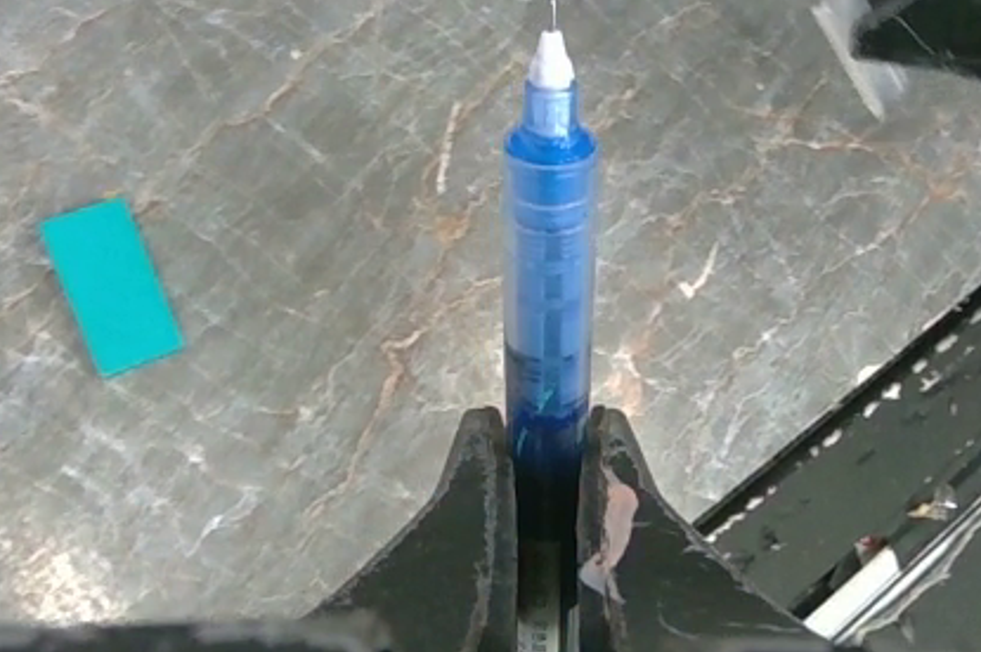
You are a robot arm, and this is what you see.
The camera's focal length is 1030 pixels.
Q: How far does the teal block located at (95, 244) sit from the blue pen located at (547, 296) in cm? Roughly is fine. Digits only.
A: 24
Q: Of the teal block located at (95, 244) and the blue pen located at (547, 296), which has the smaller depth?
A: blue pen
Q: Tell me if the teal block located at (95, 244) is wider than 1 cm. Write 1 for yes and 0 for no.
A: 1
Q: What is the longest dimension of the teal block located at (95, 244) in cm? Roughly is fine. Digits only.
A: 5
